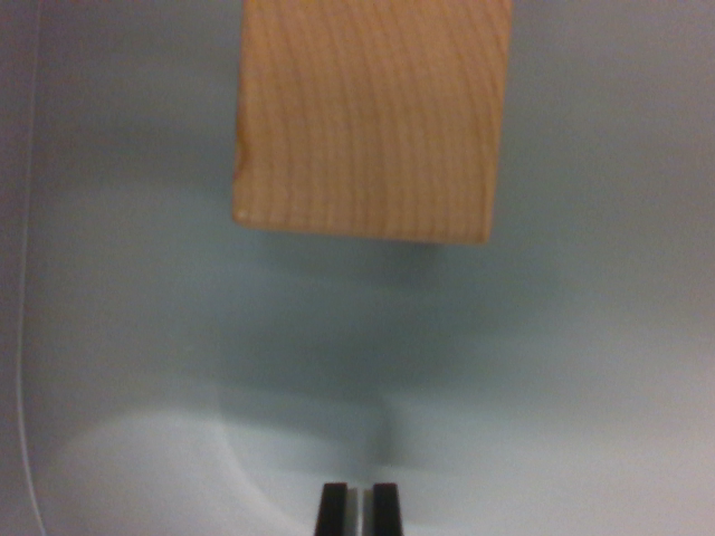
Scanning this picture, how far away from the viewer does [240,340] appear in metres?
0.159

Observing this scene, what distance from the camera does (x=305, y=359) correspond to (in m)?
0.161

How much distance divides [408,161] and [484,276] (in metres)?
0.057

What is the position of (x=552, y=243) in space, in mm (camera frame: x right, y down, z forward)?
(45, -7, 163)

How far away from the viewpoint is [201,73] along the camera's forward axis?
0.154 m

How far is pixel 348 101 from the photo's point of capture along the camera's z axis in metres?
0.112

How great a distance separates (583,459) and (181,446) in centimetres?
9.7

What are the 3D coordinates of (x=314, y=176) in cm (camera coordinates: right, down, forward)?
(-0.8, -1.6, 11.3)

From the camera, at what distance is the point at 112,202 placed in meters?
0.155

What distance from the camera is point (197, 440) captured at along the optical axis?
0.161 meters

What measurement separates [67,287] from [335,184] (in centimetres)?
7.8

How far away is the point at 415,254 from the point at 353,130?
2.11 inches

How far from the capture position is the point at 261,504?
163 mm

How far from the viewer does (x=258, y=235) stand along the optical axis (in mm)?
158

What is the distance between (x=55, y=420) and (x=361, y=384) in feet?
0.232

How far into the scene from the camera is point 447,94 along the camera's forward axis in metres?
0.113

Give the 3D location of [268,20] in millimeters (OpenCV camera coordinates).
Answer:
(-15, -41, 111)
